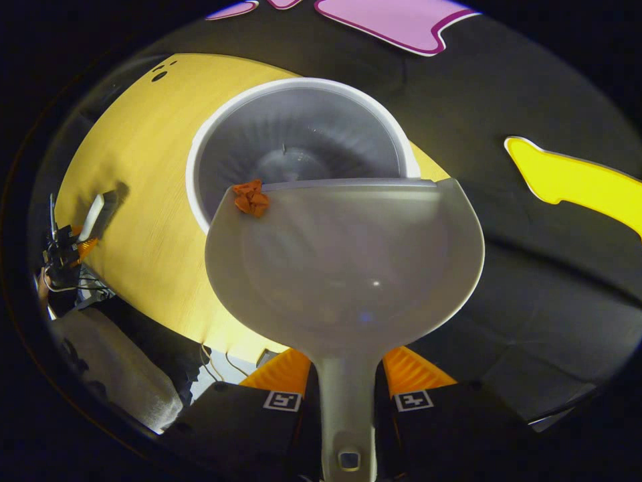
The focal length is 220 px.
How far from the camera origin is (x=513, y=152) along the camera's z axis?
7.23 inches

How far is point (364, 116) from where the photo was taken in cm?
22.1

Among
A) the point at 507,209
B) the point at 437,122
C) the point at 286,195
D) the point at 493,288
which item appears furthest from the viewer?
the point at 493,288

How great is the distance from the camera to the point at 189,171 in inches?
6.85

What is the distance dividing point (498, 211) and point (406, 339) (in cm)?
49.4

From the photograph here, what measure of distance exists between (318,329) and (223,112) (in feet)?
0.80

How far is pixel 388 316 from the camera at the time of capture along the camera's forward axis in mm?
142

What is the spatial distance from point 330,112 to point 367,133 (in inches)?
2.32

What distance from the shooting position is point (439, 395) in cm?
5.4

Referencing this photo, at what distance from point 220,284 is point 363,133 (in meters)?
0.26

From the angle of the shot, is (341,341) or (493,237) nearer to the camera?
(341,341)

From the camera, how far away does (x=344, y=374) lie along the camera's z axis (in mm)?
87

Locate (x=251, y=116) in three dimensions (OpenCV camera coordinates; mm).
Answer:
(-87, -166, 204)

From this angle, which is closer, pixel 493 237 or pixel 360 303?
pixel 360 303

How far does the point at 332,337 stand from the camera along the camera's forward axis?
0.413 feet

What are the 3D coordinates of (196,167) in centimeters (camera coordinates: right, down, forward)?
(-12.8, -8.4, 17.7)

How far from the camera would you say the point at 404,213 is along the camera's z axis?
0.17m

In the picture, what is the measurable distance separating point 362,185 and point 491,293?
0.63 metres

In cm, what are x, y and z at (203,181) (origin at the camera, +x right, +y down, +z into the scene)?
(-12.8, -7.2, 19.8)

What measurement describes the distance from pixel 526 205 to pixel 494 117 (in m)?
0.24

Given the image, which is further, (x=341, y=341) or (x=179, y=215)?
(x=179, y=215)

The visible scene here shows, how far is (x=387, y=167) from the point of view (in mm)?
249

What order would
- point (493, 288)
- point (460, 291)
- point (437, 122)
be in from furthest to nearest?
point (493, 288) > point (437, 122) > point (460, 291)
